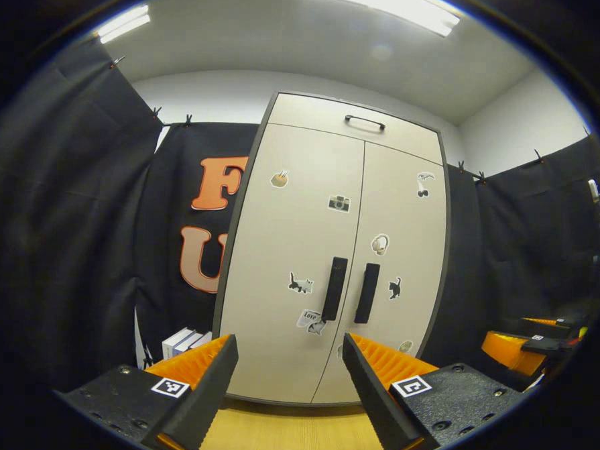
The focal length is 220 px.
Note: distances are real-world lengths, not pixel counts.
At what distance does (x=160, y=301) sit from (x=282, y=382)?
83.8 centimetres

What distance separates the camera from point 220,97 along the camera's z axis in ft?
4.110

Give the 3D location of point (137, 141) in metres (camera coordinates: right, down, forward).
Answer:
(-0.799, -0.484, 0.768)

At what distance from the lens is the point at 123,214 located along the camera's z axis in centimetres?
75.0

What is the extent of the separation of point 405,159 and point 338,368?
2.080 ft

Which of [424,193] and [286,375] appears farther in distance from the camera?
[424,193]

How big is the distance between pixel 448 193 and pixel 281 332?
0.595 meters

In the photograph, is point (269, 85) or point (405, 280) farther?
point (269, 85)

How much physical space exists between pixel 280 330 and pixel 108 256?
2.762 ft

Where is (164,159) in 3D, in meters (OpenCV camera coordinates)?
(-0.735, -0.418, 0.958)

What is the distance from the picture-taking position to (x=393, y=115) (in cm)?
53.4

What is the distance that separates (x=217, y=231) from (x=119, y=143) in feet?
2.239

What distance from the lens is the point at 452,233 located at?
35.57 inches

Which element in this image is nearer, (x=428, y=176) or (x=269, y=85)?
(x=428, y=176)

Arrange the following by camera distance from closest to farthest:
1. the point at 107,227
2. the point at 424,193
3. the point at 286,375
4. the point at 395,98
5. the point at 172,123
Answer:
the point at 286,375, the point at 424,193, the point at 107,227, the point at 172,123, the point at 395,98

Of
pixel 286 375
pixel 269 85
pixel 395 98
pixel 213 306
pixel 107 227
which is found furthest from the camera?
pixel 395 98

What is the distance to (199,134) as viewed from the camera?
39.75 inches

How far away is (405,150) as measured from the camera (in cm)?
51.1

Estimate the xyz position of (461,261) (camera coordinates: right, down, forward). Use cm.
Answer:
(84.2, 20.6, 87.0)

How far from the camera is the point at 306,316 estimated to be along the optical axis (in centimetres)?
42.5

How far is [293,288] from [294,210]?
0.188 metres

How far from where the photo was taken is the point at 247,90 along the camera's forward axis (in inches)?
51.12

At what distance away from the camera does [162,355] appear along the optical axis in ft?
2.664
